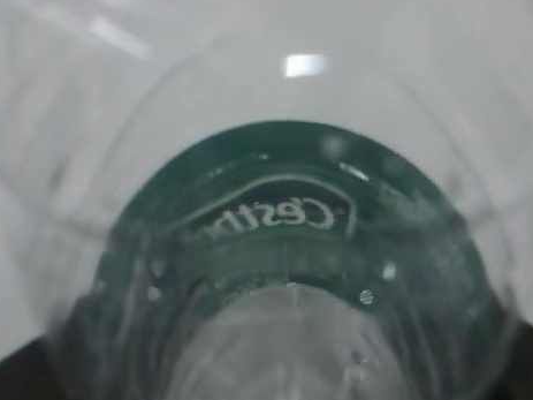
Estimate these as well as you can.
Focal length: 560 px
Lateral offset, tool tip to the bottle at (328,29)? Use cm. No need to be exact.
It comes to 3 cm right.
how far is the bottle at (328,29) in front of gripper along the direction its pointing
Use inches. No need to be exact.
8 in along the approach axis.
